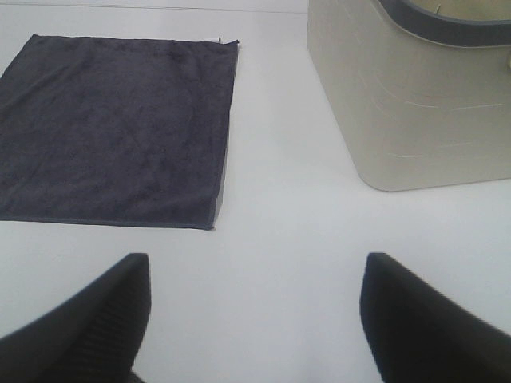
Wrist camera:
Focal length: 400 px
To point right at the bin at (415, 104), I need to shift 139 millimeters right and 9 millimeters up.
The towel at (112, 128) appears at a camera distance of 503 millimeters.
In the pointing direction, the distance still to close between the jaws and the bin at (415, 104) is 233 millimeters.
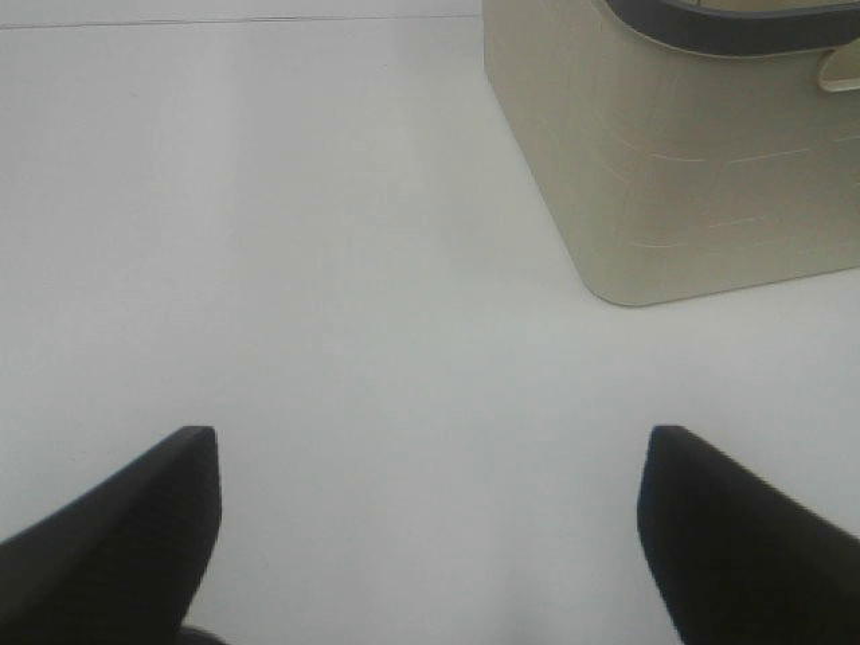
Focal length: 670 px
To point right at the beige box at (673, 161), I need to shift 127 millimeters right and 16 millimeters up.
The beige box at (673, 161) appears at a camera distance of 340 millimeters.
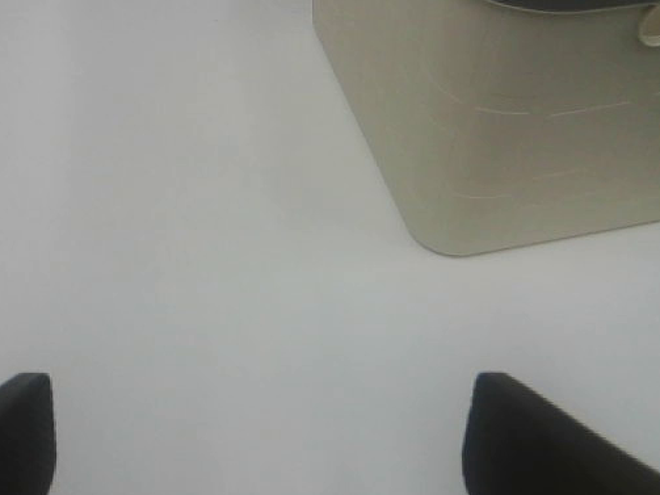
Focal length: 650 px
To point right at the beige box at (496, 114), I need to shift 127 millimeters right and 16 millimeters up.
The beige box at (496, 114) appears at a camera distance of 340 millimeters.
